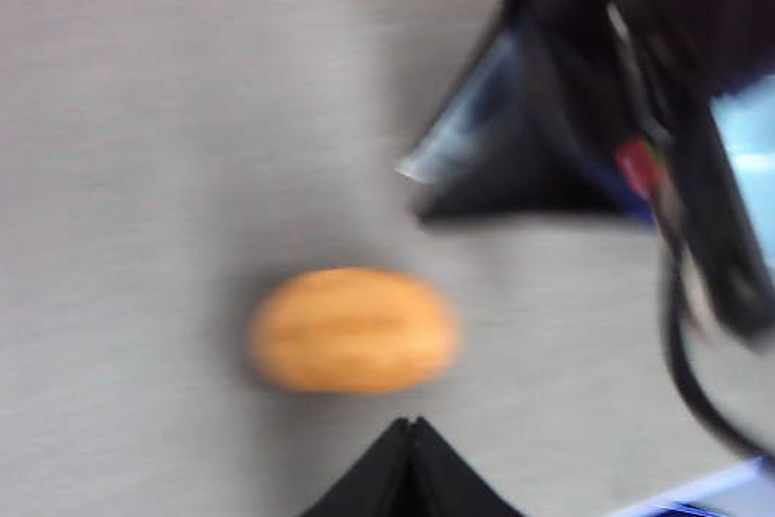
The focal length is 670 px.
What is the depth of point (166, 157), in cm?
38.9
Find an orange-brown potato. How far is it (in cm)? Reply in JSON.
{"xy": [347, 330], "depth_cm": 30.1}
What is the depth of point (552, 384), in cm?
35.7
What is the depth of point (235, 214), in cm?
38.0
